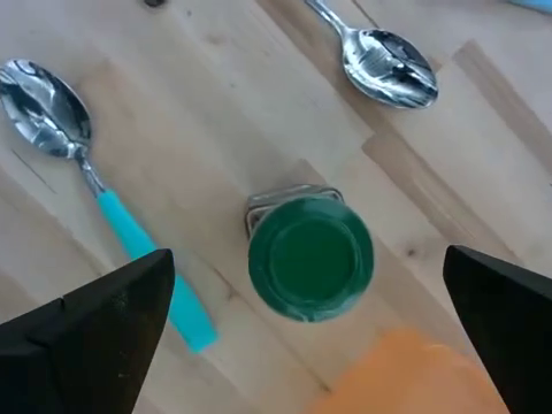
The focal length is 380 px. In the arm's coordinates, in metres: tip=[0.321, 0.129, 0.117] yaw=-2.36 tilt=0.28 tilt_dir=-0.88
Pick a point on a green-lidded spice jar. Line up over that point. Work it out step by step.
Green-lidded spice jar: at (311, 258)
Spot straight below the gripper: (312, 253)
Offset right in the image ≈ -0.001 m
Offset up in the image ≈ -0.002 m
Image right, in the arm's axes = (cos(yaw), sin(yaw)) = (cos(-2.36), sin(-2.36)) = (-0.710, -0.704)
Image up, in the arm's axes = (-sin(yaw), cos(yaw)) = (0.704, -0.710)
Move = offset right × image right + offset up × image up = -0.001 × (-0.710, -0.704) + (-0.002) × (0.704, -0.710) = (-0.001, 0.002) m
New position = tip + move = (0.321, 0.129) + (-0.001, 0.002) = (0.320, 0.131) m
Distance to move = √((-0.001)² + 0.002²) = 0.002 m
Lined up already (within 0.02 m)? 0.002 < 0.02, so yes
